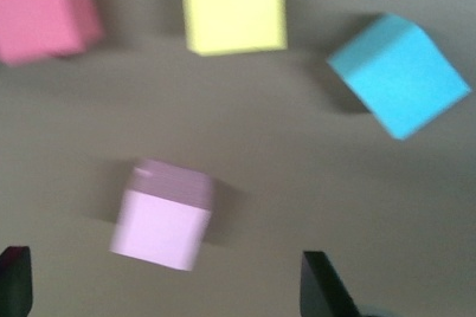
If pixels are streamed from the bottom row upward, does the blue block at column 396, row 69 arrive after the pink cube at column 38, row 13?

no

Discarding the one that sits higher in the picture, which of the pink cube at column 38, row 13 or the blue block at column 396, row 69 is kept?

the blue block

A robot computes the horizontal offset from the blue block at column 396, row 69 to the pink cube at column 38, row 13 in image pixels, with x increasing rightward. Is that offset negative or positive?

negative

